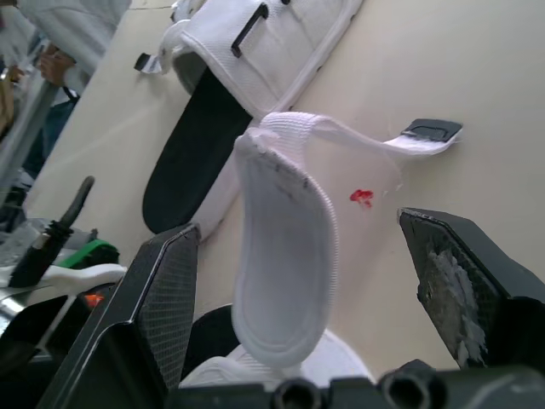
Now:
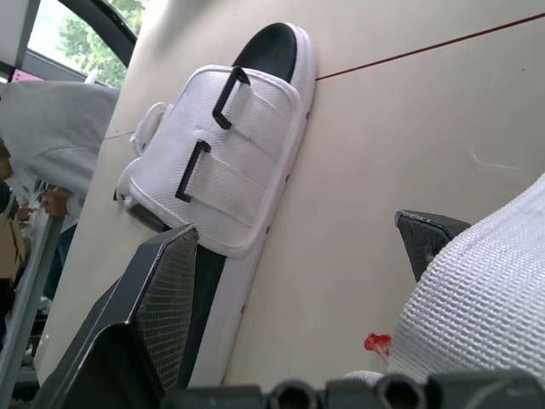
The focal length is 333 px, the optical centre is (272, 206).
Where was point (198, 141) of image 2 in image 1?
[262, 4]
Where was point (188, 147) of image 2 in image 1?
[247, 11]
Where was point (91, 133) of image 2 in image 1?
[107, 4]
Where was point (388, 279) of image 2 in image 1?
[383, 152]
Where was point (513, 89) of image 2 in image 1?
[528, 22]
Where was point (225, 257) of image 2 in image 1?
[251, 119]
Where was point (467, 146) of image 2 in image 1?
[476, 62]
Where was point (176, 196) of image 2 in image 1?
[231, 48]
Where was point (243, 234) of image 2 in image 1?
[272, 104]
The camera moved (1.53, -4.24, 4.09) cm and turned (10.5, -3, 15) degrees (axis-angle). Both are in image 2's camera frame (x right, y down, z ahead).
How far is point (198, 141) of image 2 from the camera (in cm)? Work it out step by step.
In image 1: (262, 4)
Lens distortion: small
Corrected for the turn = (262, 4) rotated by (-10.5, 3, -15) degrees = (240, 86)
Shift in y = 86 - 141 = -55 px
Pixels from centre = 86 - 206 = -120 px
Depth = (focal length · move down - pixels from centre · move ahead) / shift = (333 · (-4.24) - (-120) · 4.09) / (-55) = (-1411.92 - (-490.8)) / (-55) = -921.12 / (-55) = 16.7 cm
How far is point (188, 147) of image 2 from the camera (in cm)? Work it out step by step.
In image 1: (247, 11)
Lens distortion: small
Corrected for the turn = (247, 11) rotated by (-10.5, 3, -15) degrees = (228, 95)
Shift in y = 95 - 147 = -52 px
Pixels from centre = 95 - 206 = -111 px
Depth = (focal length · move down - pixels from centre · move ahead) / shift = (333 · (-4.24) - (-111) · 4.09) / (-52) = (-1411.92 - (-453.99)) / (-52) = -957.93 / (-52) = 18.4 cm
